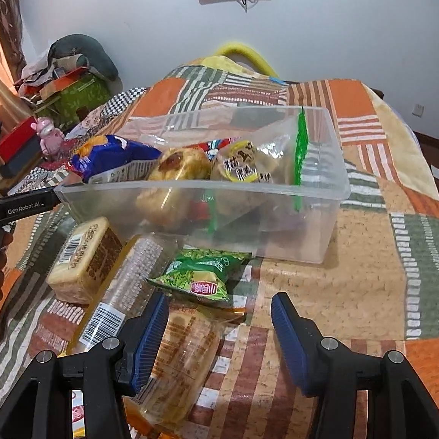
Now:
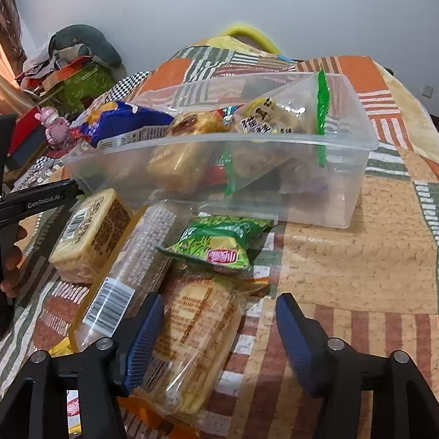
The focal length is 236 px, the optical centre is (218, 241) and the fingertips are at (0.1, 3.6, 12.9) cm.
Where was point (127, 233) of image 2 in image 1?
[119, 263]
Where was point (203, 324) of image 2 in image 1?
[187, 348]
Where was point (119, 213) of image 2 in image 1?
[111, 241]
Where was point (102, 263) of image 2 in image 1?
[96, 288]
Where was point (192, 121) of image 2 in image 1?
[178, 159]
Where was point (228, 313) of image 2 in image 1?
[208, 339]
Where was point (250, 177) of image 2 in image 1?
[231, 215]
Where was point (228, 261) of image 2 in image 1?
[209, 293]
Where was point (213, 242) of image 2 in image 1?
[196, 276]
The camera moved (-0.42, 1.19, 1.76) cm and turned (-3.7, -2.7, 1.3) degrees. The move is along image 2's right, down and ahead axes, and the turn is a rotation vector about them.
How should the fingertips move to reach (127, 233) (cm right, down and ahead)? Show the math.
Match in image 1: (119, 263)
Lens distortion: too large to triangulate
Depth by eye: about 14.7 cm
Right of the camera: about -6.0 cm
Down from the camera: about -0.5 cm
From the fingertips = (right, down, depth) - fingertips = (-6.0, -0.5, 14.7) - (0.1, 3.6, 12.9) = (-6.1, -4.1, 1.8) cm
Between the fingers? no
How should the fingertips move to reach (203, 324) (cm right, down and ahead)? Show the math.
Match in image 1: (187, 348)
Lens distortion: too large to triangulate
Depth by eye: about 10.8 cm
Right of the camera: about -0.7 cm
Down from the camera: about 4.0 cm
From the fingertips = (right, down, depth) - fingertips = (-0.7, 4.0, 10.8) - (0.1, 3.6, 12.9) = (-0.8, 0.4, -2.1) cm
Between the fingers? yes
